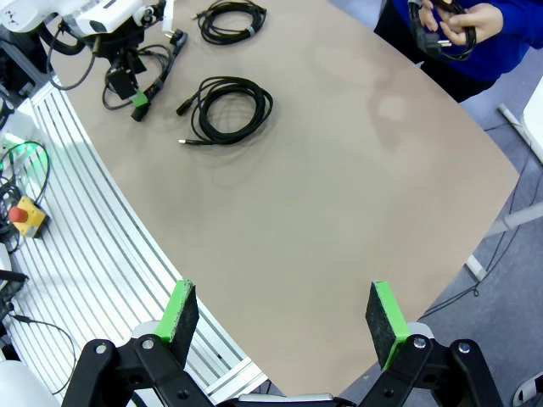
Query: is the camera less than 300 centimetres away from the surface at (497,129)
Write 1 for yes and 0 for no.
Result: 1
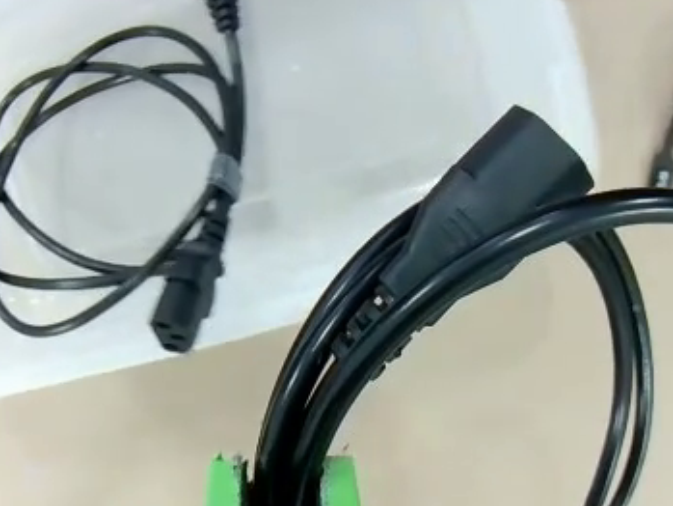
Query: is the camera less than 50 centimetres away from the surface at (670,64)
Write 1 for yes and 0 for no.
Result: 1
